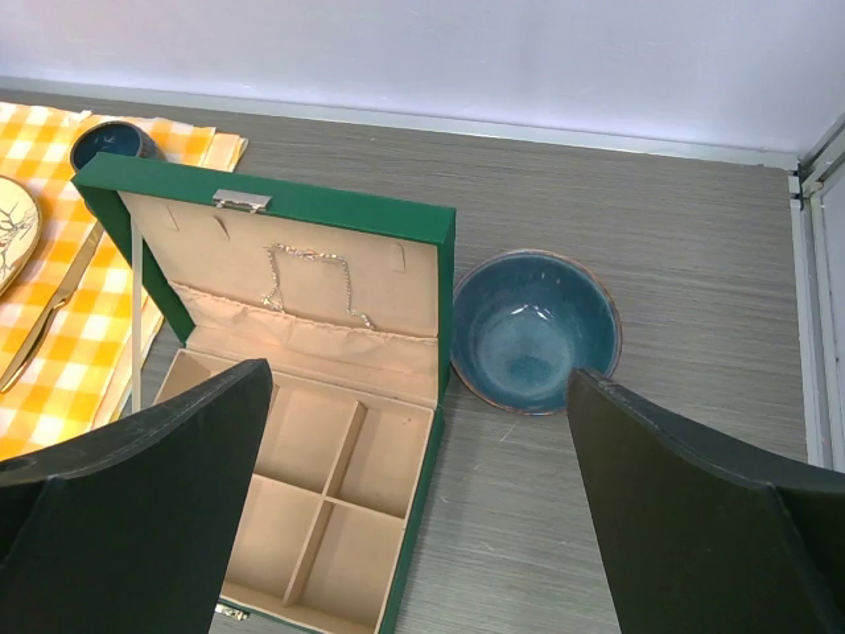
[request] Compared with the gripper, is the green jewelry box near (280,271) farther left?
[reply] yes
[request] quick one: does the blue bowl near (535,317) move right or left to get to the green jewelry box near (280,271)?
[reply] left
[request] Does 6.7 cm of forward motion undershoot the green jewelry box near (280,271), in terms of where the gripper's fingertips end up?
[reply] yes
